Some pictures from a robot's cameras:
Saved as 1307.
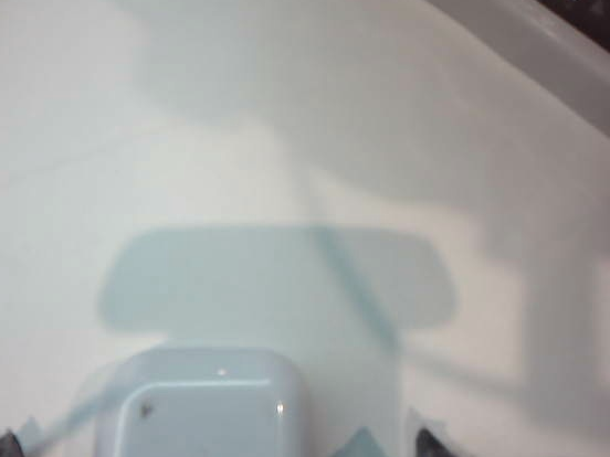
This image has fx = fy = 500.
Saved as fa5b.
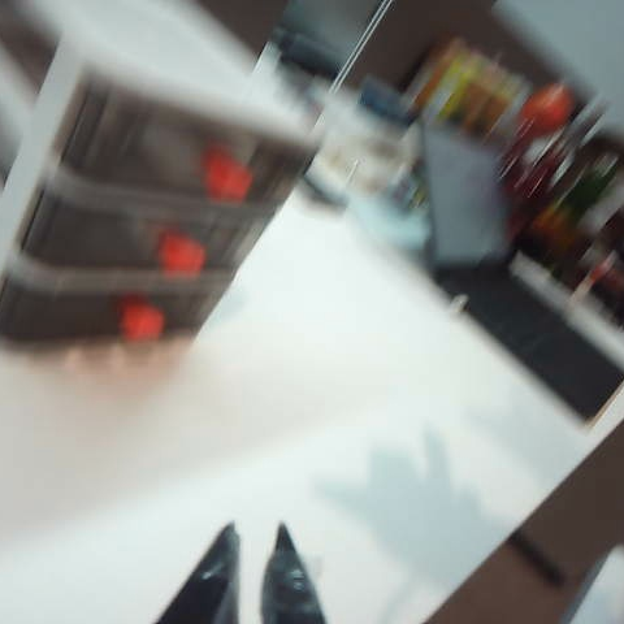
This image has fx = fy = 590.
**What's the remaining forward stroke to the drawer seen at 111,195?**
18 cm

